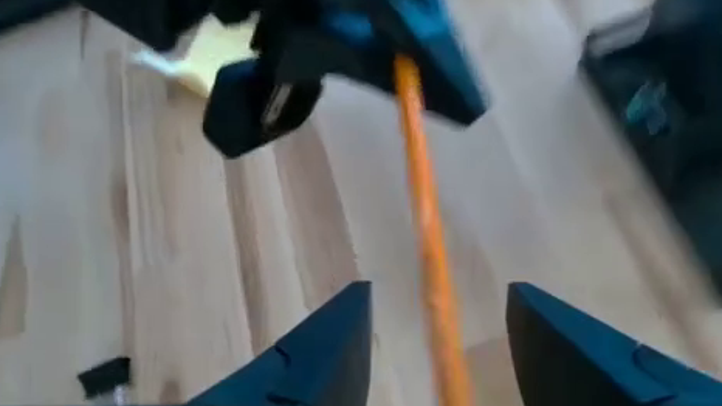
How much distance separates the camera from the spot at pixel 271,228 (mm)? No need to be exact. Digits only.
395
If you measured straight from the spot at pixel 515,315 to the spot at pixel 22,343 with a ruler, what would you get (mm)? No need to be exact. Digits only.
436
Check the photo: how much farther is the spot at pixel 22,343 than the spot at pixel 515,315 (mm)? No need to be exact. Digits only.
309
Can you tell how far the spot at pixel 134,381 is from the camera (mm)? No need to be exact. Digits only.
370
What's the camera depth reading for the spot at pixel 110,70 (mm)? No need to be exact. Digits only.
515
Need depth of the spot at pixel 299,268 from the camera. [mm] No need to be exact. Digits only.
375
